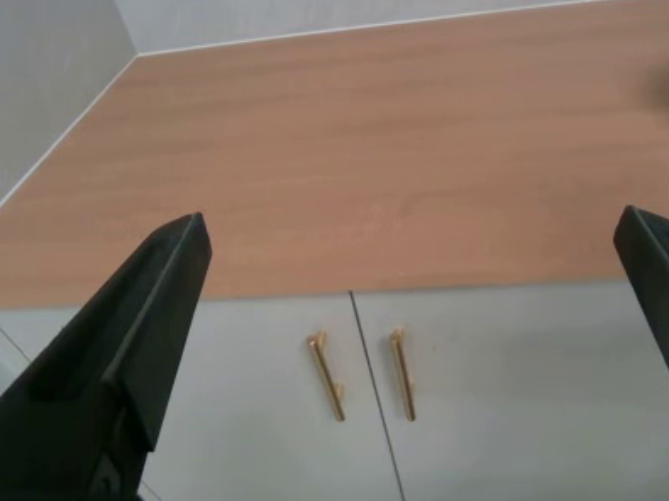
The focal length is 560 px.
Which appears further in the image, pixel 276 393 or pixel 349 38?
pixel 349 38

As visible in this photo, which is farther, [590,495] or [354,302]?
[590,495]

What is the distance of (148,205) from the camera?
0.63 meters

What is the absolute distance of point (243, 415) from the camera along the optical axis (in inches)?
27.52

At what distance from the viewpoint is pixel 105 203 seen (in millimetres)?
646

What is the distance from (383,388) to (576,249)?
0.899 feet

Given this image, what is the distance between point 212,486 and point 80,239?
0.49 meters

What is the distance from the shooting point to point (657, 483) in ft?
2.48

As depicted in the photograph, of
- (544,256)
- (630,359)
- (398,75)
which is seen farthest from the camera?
(398,75)

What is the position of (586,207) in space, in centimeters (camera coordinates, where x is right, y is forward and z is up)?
(23.4, 49.7, 4.0)

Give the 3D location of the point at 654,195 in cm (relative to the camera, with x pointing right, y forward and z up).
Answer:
(29.8, 49.3, 5.1)

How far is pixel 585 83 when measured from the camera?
0.67 metres

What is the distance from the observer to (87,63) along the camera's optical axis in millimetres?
874

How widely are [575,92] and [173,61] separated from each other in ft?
2.15

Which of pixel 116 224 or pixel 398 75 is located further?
pixel 398 75

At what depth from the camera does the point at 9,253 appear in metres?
0.61

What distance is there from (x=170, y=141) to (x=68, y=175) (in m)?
0.13

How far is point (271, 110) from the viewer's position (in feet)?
2.48

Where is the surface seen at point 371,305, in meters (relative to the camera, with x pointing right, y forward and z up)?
(0.035, 0.515, -0.051)

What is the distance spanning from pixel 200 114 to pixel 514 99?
1.383ft

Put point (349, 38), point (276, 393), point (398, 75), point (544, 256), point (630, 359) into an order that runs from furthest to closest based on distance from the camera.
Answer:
point (349, 38)
point (398, 75)
point (276, 393)
point (630, 359)
point (544, 256)

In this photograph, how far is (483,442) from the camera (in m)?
0.70

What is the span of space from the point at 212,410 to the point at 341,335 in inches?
9.40
